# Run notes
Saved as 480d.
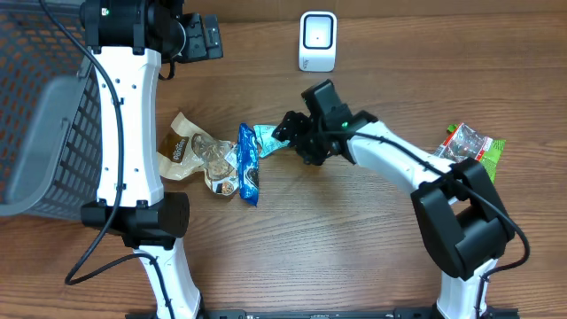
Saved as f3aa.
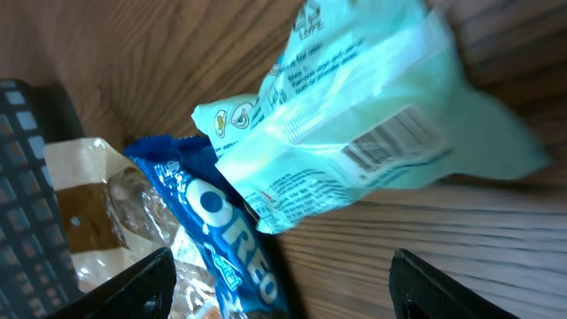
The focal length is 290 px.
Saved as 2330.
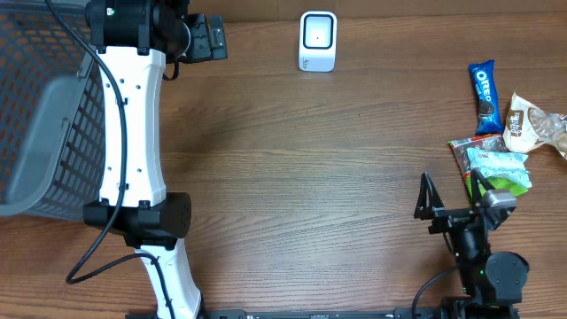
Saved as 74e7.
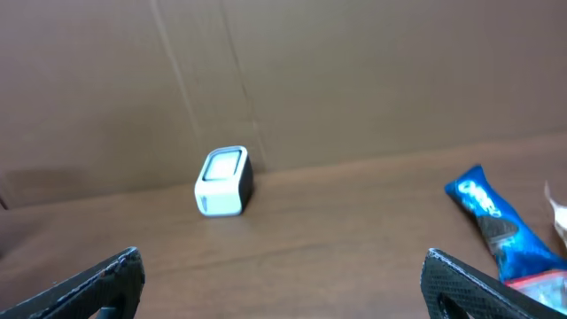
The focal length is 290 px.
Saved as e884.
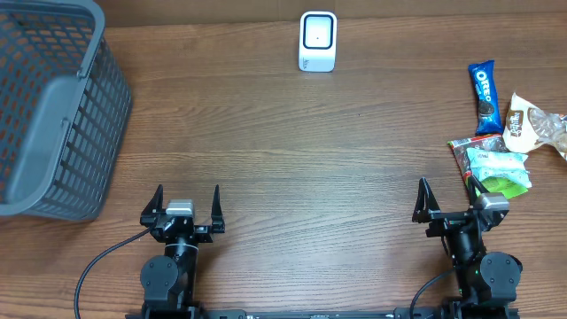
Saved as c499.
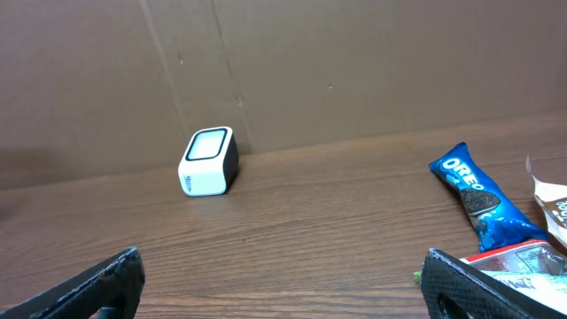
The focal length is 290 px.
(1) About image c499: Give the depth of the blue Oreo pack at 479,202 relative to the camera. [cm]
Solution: Depth: 32.0 cm.
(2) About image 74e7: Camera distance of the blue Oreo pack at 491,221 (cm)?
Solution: About 32.8 cm from the camera.
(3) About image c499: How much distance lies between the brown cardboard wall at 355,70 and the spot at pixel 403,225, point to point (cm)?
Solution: ~34.7 cm
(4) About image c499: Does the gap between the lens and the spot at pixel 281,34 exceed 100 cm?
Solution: no
